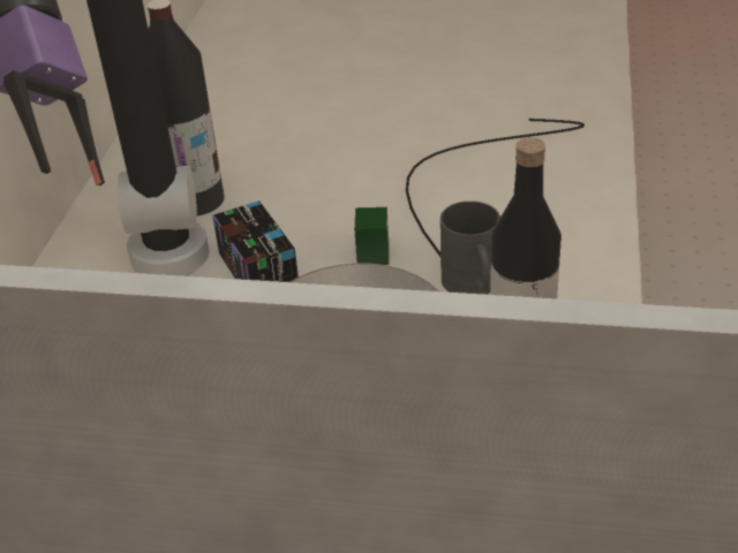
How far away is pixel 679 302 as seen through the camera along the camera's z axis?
2.30 meters

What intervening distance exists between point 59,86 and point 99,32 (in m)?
0.27

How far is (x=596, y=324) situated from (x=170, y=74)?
3.179ft

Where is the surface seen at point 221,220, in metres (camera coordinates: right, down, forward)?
(-0.197, -0.075, 1.445)

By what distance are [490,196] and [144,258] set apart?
50.3 centimetres

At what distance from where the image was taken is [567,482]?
2.218 feet

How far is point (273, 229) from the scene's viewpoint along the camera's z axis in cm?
142.2

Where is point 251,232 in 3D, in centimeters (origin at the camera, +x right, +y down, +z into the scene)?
(-15.4, -5.8, 142.1)

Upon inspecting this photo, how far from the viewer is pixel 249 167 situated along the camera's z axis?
167.0 cm

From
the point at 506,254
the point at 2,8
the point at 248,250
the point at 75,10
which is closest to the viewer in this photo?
the point at 2,8

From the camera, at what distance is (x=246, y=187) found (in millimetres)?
1628

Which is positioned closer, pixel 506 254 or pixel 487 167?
pixel 506 254

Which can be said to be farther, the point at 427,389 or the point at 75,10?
the point at 75,10

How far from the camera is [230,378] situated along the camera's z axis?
2.187ft

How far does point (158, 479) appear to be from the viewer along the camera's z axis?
741 mm

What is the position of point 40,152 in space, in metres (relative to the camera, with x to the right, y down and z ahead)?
(-0.285, -0.108, 0.938)

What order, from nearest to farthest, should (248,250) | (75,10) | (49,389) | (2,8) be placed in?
1. (49,389)
2. (2,8)
3. (248,250)
4. (75,10)

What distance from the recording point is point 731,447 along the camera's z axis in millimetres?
635

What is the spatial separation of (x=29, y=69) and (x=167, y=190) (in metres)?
0.45

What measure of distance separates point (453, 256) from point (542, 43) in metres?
0.73

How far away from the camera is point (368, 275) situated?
139.1 cm

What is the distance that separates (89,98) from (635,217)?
0.84 metres

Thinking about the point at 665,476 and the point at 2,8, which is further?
the point at 2,8
